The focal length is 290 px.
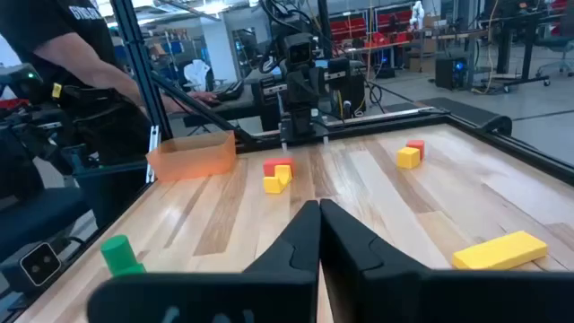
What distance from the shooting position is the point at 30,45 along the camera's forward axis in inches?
28.20

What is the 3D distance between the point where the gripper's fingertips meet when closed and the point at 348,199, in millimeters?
369

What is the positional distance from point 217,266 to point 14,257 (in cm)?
24.5

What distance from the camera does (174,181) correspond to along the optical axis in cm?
65.8

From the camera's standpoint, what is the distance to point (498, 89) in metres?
3.99

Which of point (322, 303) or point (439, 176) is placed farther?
point (439, 176)

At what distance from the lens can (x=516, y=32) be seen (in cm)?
397.8

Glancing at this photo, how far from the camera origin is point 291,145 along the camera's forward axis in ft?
2.47

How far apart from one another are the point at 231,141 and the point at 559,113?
11.980 feet

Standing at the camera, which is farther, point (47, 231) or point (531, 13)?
point (531, 13)

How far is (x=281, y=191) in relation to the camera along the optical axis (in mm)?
528

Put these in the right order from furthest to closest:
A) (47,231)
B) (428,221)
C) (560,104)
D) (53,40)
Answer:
1. (560,104)
2. (47,231)
3. (53,40)
4. (428,221)

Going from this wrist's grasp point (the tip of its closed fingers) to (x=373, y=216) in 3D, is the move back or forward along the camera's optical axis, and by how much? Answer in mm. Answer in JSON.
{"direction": "forward", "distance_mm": 305}

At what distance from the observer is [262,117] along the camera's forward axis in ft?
3.78

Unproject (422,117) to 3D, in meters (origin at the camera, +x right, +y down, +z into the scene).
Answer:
(0.348, -0.124, 0.766)

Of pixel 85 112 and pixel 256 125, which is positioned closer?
pixel 85 112

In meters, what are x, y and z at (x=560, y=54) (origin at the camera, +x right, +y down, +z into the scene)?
(3.714, -1.520, 3.992)

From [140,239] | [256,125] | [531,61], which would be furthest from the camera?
[531,61]

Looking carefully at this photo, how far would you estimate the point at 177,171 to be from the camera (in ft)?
2.13

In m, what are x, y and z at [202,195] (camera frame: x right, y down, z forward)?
(-0.174, 0.060, 0.569)

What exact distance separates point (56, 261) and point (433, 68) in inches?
190.99

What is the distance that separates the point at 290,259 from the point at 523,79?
5.07 m

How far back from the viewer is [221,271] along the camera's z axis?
35.6 cm

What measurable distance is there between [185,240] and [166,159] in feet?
0.88

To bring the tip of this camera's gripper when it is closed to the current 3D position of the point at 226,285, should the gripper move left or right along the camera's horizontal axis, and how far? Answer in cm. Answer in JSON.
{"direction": "left", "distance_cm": 1.8}

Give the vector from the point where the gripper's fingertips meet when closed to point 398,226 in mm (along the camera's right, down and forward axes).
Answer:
(131, 64, 275)

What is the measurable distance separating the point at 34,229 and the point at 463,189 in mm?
1627
